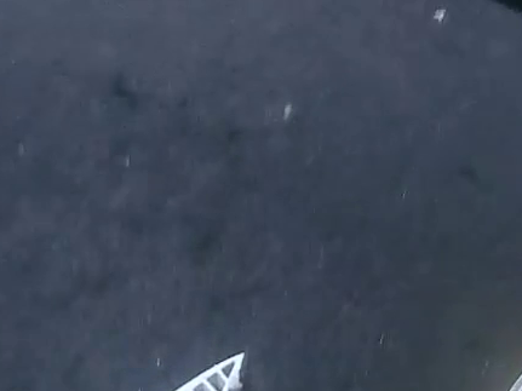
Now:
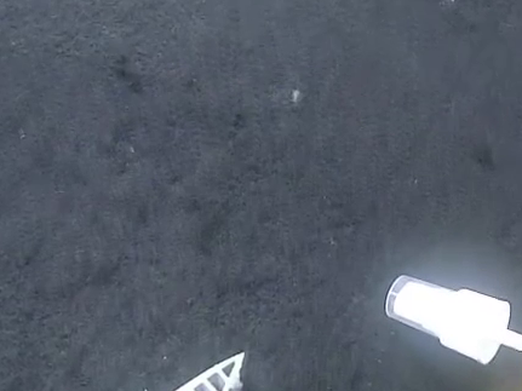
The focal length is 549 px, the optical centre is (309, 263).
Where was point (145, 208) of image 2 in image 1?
[141, 220]
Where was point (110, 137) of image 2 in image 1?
[107, 153]
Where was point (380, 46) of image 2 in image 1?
[370, 67]
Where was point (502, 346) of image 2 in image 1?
moved
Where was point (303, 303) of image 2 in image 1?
[293, 312]
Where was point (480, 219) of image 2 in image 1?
[465, 233]
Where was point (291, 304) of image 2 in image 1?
[282, 313]
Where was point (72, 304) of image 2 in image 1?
[68, 312]
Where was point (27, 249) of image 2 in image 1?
[25, 259]
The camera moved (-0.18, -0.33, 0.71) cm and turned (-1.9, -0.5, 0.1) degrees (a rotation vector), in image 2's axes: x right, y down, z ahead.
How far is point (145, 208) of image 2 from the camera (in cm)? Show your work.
Match in image 1: (141, 220)
Lens distortion: small
Without the rotation = (141, 220) rotated by (1.9, 0.5, -0.1) degrees = (146, 202)
Disparity in y = 202 - 208 = -6 px, too small to triangulate
Depth by eye: about 23.2 cm
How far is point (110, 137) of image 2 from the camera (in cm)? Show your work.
Match in image 1: (107, 153)
Lens distortion: small
Without the rotation = (107, 153) rotated by (1.9, 0.5, -0.1) degrees = (111, 135)
Disparity in y = 135 - 137 = -2 px, too small to triangulate
Depth by eye: about 24.9 cm
